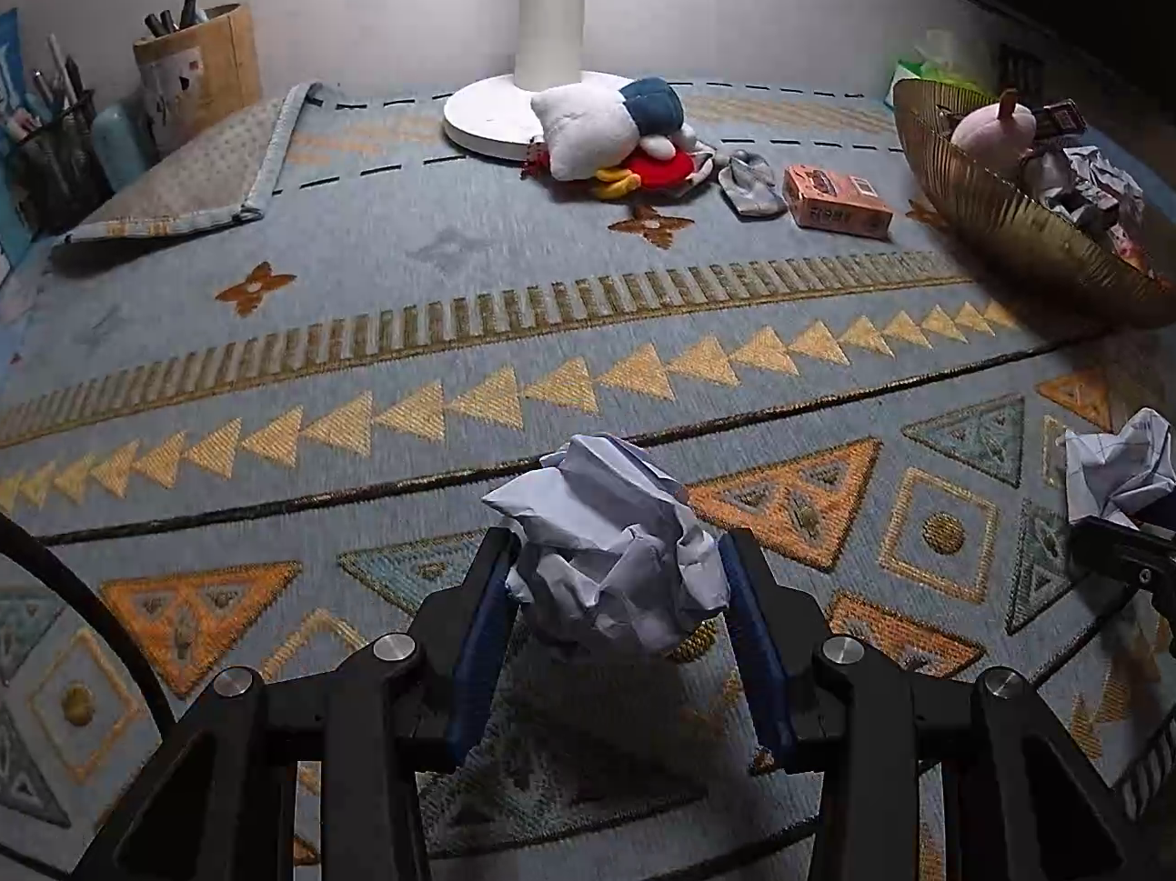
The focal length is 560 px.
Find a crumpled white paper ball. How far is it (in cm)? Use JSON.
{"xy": [608, 546], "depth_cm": 9.9}
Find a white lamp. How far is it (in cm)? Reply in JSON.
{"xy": [549, 64], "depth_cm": 34.3}
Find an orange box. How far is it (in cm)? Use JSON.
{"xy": [835, 201], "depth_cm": 27.4}
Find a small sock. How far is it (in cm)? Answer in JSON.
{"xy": [748, 186], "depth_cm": 29.2}
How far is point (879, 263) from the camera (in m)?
0.273
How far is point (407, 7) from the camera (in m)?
0.335
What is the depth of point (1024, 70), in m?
0.444
